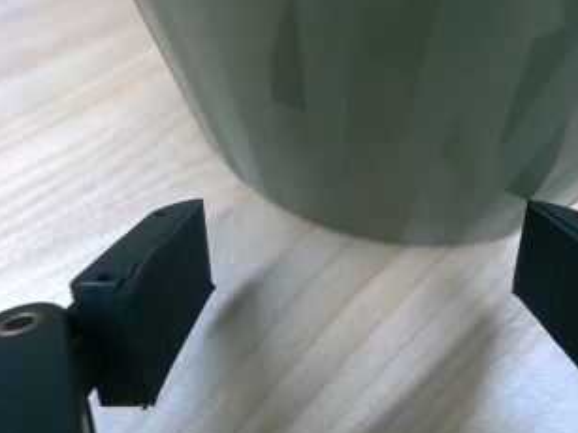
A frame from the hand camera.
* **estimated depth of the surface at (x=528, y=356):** 0.099 metres
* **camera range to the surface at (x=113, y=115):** 0.150 metres
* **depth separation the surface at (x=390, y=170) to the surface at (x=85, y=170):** 0.052 metres
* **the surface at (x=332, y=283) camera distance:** 0.113 metres
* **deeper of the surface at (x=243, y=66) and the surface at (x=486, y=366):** the surface at (x=486, y=366)
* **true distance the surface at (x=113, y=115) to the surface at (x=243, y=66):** 0.089 metres
